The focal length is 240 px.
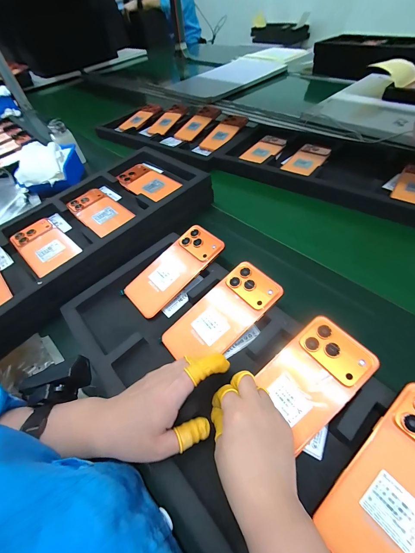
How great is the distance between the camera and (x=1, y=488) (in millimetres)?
148

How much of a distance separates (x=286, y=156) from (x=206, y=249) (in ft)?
1.34

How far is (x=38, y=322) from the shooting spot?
37.3 cm

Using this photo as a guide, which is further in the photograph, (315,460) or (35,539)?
(315,460)

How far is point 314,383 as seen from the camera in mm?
255

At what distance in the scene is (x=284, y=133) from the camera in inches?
26.26

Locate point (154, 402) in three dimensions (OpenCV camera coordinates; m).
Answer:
(-0.049, 0.118, 0.227)

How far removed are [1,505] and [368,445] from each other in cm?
28.1

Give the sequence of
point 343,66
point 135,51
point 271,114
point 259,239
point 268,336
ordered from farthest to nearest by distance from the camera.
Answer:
point 135,51
point 343,66
point 271,114
point 259,239
point 268,336

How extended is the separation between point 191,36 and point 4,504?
112.50 inches

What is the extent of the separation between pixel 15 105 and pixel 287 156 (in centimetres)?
118.4

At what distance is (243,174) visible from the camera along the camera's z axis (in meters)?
0.59

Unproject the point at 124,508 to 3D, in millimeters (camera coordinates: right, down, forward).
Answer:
(-63, 176, 184)

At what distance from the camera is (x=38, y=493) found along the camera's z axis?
0.16 m

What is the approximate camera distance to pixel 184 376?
9.23 inches

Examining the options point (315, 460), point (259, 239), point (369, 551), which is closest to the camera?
point (369, 551)

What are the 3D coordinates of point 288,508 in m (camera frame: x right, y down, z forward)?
(0.059, 0.169, 0.176)

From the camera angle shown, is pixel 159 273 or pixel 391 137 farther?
pixel 391 137

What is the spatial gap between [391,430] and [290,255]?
10.50 inches

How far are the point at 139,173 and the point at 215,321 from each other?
1.283ft

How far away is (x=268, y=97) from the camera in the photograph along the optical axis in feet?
3.61

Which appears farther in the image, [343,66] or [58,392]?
[343,66]

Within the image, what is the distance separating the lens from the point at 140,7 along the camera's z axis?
1.69 metres
